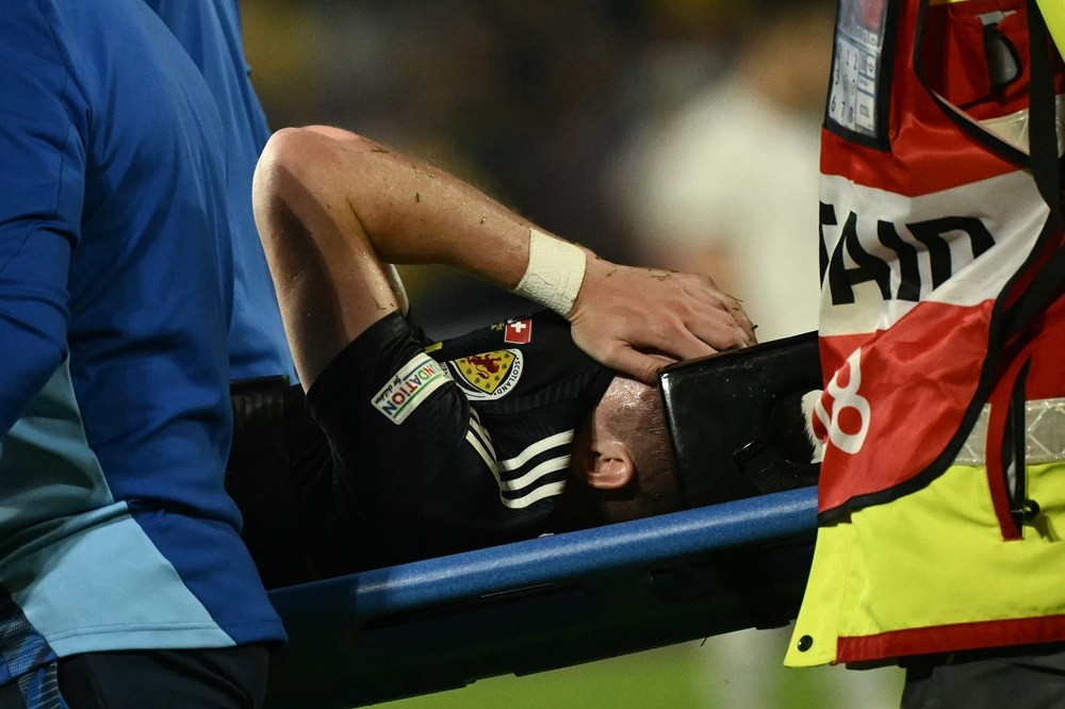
Tell me the distance from the viewpoint to the white tape wristband. [meters] Just the number. Answer: 1.69
the white tape wristband, width
[meters] Just the number. Answer: 0.06
Range to the black stretcher cushion? [meters] Just the number. Answer: 1.59
